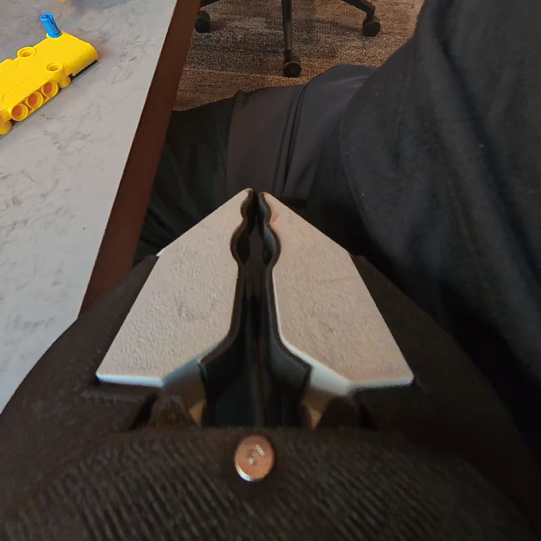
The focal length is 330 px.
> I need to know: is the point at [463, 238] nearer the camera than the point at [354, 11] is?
yes
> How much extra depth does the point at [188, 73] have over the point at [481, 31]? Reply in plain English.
The front-to-back separation from the point at [481, 31] back to the point at [188, 73] is 0.930 m.
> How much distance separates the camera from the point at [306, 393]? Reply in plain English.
The distance from the camera to the point at [306, 393] is 0.075 m.
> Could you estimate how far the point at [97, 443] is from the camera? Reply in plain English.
Measured from the camera, the point at [97, 443] is 0.058 m away.
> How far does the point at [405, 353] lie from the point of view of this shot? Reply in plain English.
Relative to the camera, the point at [405, 353] sits at a depth of 0.074 m.
